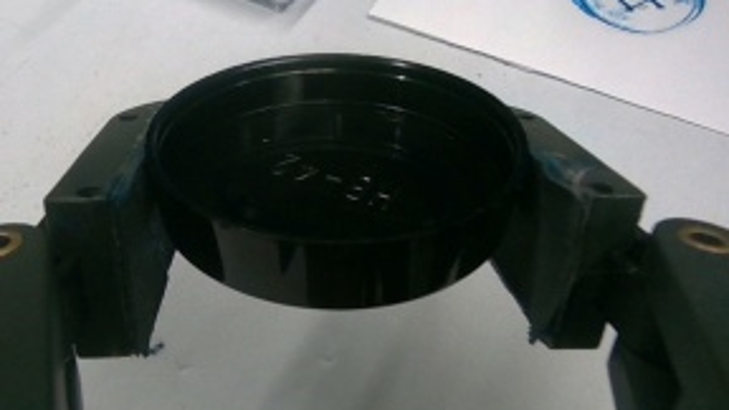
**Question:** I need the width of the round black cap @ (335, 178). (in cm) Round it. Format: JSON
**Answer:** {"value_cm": 5}

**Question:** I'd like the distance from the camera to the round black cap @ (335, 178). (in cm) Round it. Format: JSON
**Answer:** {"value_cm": 9}

